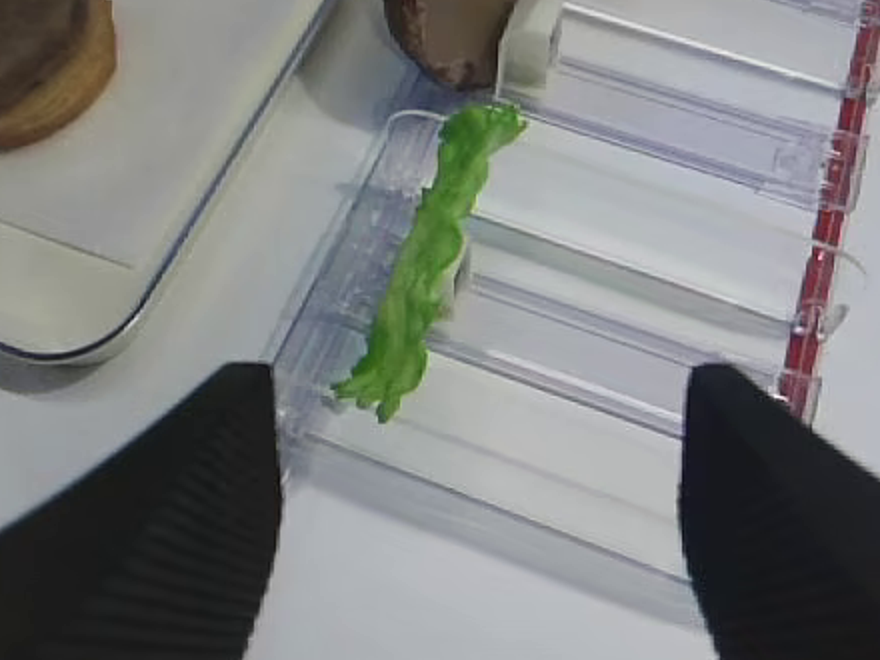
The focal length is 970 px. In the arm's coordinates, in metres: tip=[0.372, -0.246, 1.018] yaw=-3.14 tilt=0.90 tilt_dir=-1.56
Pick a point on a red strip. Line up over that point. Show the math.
Red strip: pixel (817, 283)
Where the gripper would land: (488, 636)
Error right in the picture ≈ 0.126 m
Error up in the picture ≈ 0.127 m
Picture right, in the arm's axes = (cos(yaw), sin(yaw)) = (cos(-3.14), sin(-3.14)) = (-1.000, -0.002)
Picture up, in the arm's axes = (-sin(yaw), cos(yaw)) = (0.002, -1.000)
Move = error right × picture right + error up × picture up = 0.126 × (-1.000, -0.002) + 0.127 × (0.002, -1.000) = (-0.126, -0.127) m
Goal = tip + move = (0.372, -0.246) + (-0.126, -0.127) = (0.246, -0.373) m
Distance to move = √((-0.126)² + (-0.127)²) = 0.179 m
Lined up already (within 0.02 m)? 0.179 ≥ 0.02, so no
